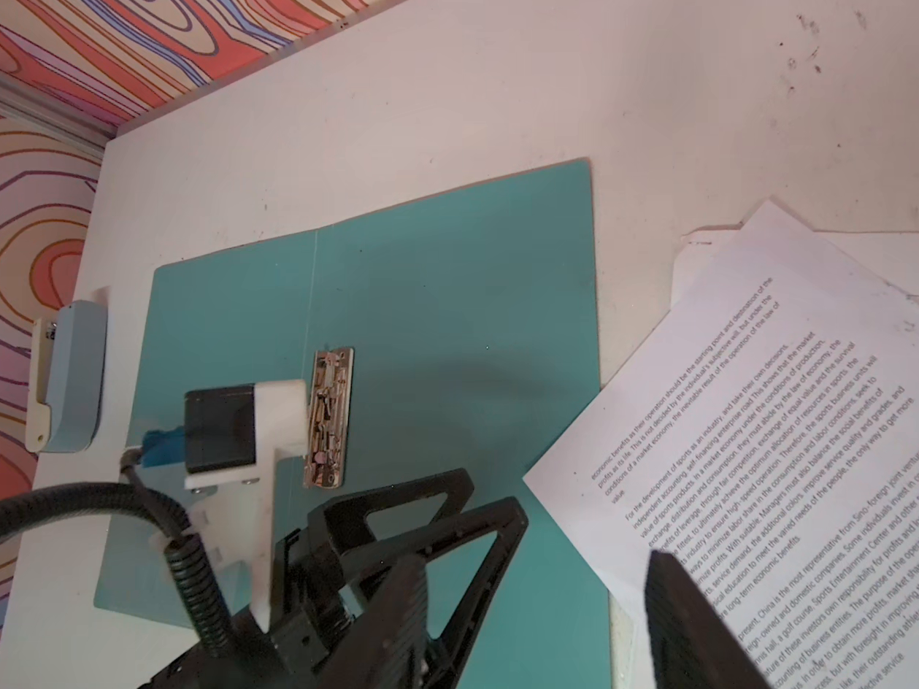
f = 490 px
- At which pixel can you see a teal folder, and how far away, in centimeters?
- (447, 290), 36.5 centimeters
- files visible? Answer yes or no.
- Yes.
- Where in the image do you see a grey-blue stapler, and how far from the camera (in centimeters)?
- (71, 388), 50.2 centimeters
